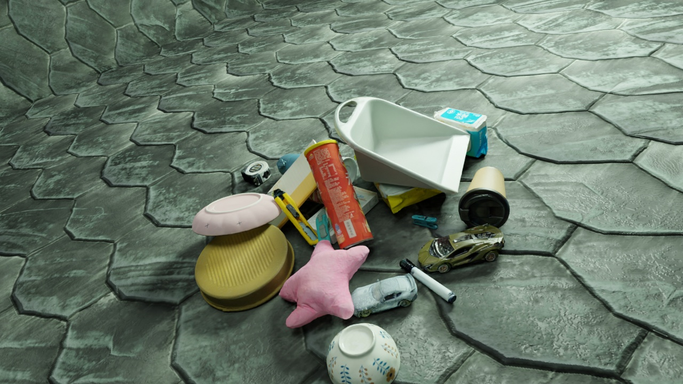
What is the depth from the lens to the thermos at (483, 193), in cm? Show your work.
Edge pixels: (483, 167), (483, 224)
Actual size across the view ≈ 11.2 cm
Apparent size = 224 − 167 = 57 px
Focal length ≈ 490 px
Depth = focal length × actual size / apparent size = 490 × 11.2 / 57 = 96.3 cm
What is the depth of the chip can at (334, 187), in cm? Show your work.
Edge pixels: (318, 141), (357, 245)
Actual size across the view ≈ 21.7 cm
Apparent size = √((357 − 318)² + (245 − 141)²) = 111 px
Depth = focal length × actual size / apparent size = 490 × 21.7 / 111 = 95.8 cm
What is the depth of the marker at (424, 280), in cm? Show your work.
Edge pixels: (400, 260), (455, 300)
Actual size across the view ≈ 11.7 cm
Apparent size = √((455 − 400)² + (300 − 260)²) = 68 px
Depth = focal length × actual size / apparent size = 490 × 11.7 / 68 = 84.3 cm
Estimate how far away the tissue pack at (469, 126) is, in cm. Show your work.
Edge pixels: (433, 117), (486, 117)
Actual size across the view ≈ 12.5 cm
Apparent size = 486 − 433 = 53 px
Depth = focal length × actual size / apparent size = 490 × 12.5 / 53 = 115.6 cm
